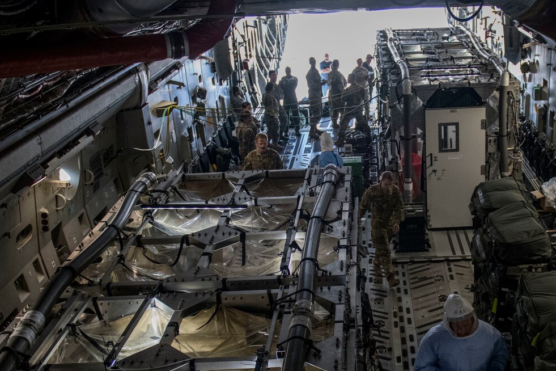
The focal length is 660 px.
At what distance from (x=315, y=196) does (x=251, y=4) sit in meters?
1.85

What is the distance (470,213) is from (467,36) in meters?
4.49

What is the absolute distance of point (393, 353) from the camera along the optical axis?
652cm

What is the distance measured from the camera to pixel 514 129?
906 cm

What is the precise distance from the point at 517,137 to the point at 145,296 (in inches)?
286

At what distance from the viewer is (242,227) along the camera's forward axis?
6.13 meters

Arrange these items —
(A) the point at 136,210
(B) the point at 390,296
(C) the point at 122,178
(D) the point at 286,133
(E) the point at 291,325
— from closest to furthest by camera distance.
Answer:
(E) the point at 291,325 < (A) the point at 136,210 < (B) the point at 390,296 < (C) the point at 122,178 < (D) the point at 286,133

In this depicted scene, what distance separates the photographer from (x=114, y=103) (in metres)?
7.52

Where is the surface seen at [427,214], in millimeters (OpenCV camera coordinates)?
(2111, 404, 9187)

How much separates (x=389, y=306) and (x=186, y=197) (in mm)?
2571

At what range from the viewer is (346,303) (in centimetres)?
466

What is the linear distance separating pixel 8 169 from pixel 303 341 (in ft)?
8.95

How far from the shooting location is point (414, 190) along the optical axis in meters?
9.14

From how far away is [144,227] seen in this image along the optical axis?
6169 mm

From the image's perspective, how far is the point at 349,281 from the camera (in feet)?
17.1

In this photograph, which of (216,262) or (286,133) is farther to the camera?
(286,133)

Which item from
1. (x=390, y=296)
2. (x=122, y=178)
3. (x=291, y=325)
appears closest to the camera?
(x=291, y=325)

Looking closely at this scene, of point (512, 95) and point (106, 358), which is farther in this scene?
point (512, 95)

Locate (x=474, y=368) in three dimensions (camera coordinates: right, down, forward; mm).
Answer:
(1356, 1262, 4341)

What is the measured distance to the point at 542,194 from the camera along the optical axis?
9624 mm

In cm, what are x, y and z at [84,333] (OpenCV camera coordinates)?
(-130, 102, 468)

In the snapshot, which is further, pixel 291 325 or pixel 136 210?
pixel 136 210

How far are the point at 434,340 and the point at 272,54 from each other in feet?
55.5
